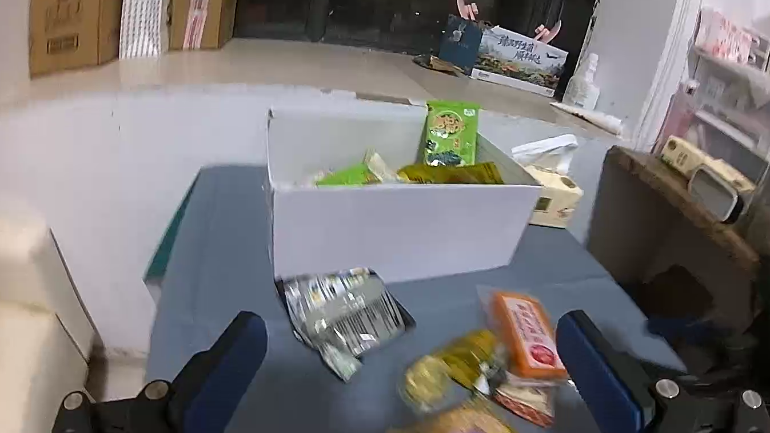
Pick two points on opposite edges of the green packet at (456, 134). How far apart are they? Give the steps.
Physical span ≈ 7.6 cm
Edges: (424, 132), (476, 136)
Span in pixels = sqrt((476 - 424)^2 + (136 - 132)^2) = 52 px
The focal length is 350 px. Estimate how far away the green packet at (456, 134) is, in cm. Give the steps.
Depth = focal length * physical span / span in pixels = 350 * 7.6 / 52 = 51.2 cm
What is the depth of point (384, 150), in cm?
50.3
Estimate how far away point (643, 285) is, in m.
1.239
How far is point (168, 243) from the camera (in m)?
0.517
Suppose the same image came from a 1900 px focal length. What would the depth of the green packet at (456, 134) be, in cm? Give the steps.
Depth = focal length * physical span / span in pixels = 1900 * 7.6 / 52 = 277.7 cm
